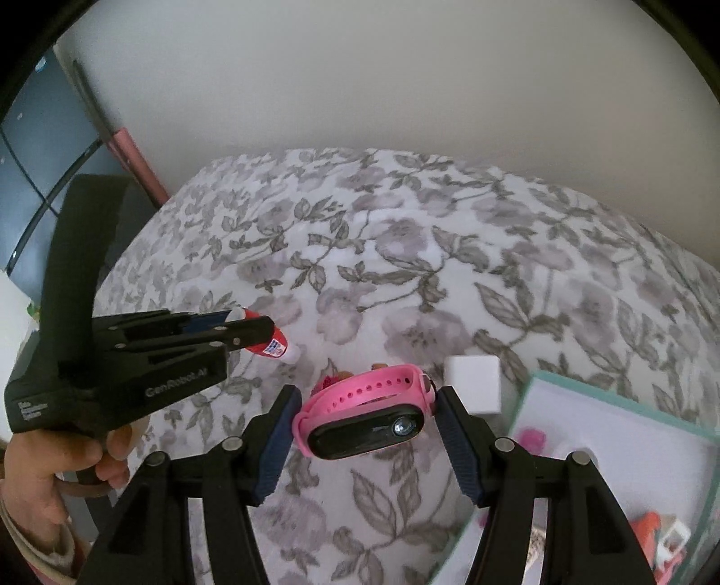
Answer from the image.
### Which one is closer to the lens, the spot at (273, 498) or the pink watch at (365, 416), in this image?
The pink watch at (365, 416)

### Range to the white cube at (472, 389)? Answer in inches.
7.1in

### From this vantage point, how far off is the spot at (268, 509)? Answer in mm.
187mm

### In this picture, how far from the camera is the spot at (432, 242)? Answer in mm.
272mm

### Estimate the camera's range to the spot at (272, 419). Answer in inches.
3.4in

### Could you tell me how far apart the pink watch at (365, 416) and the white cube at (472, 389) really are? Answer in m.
0.115m

